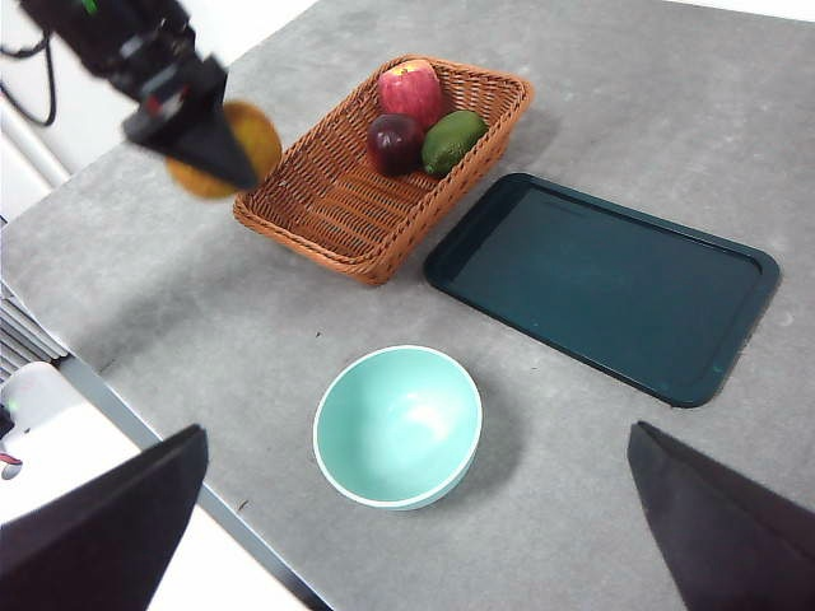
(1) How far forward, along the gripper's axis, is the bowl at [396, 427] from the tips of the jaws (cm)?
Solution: 27.5
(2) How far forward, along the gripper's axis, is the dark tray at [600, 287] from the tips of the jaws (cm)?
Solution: 35.6
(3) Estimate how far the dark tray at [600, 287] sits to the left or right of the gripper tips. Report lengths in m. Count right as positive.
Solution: +0.155
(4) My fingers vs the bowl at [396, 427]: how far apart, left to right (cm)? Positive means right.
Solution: -1.7
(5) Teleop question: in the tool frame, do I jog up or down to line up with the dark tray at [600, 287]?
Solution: down
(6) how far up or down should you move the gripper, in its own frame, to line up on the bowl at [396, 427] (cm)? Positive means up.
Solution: -17.8
